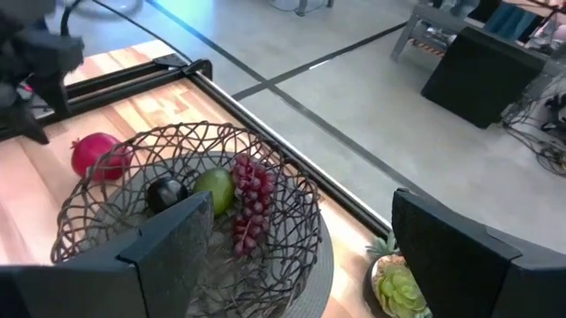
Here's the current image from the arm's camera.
<question>If you cut the picture in two and binned the half with the dark round fruit at (168, 193), which half, right or left, did you bin?</question>
<answer>left</answer>
<question>Suppose the dark round fruit at (168, 193) gets nudged to the right in the picture; would it end up more centred?</question>
<answer>yes</answer>
